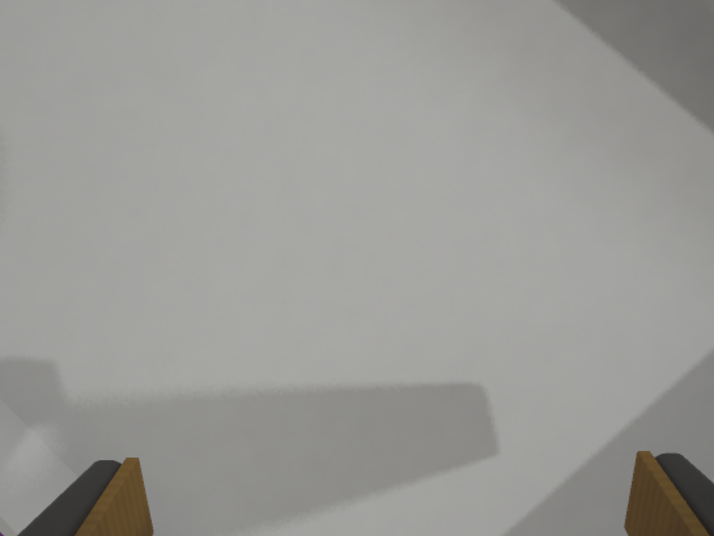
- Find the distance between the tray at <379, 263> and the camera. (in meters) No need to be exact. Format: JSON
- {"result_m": 0.13}
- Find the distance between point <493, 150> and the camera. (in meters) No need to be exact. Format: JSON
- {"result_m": 0.12}
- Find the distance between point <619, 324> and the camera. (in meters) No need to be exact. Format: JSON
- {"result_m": 0.12}
